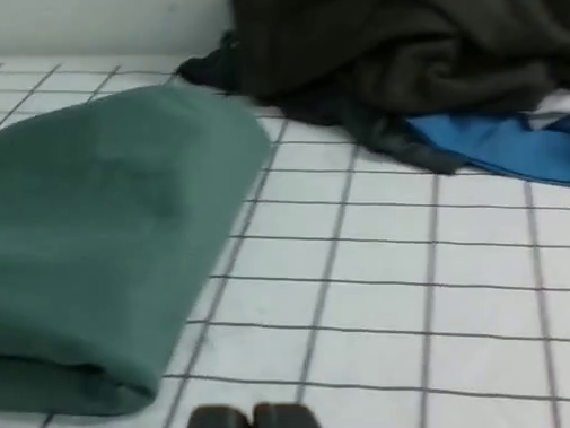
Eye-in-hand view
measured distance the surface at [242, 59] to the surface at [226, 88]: 1.5 inches
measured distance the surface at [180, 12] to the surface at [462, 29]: 10.2 inches
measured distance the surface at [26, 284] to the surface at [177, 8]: 15.7 inches
